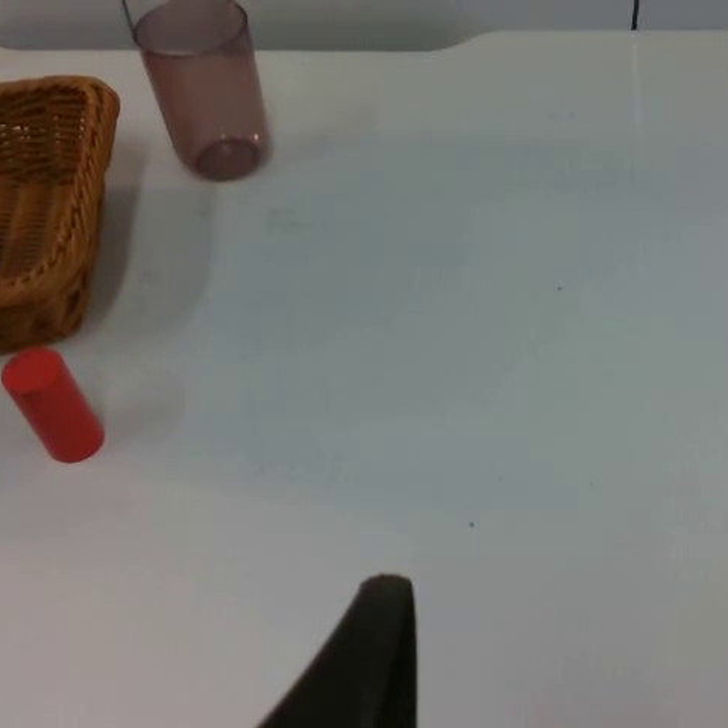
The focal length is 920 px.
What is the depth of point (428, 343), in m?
0.510
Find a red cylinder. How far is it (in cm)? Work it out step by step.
Position in the image: (55, 404)
Opposite edges: (19, 352), (89, 457)
Apparent span = √((89 − 19)² + (457 − 352)²) = 126 px
Real span ≈ 6.2 cm
Distance from the camera = focal length × real span ÷ apparent span = 920 × 6.2 ÷ 126 = 45.3 cm
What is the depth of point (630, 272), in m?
0.545
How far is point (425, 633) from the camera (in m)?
0.394
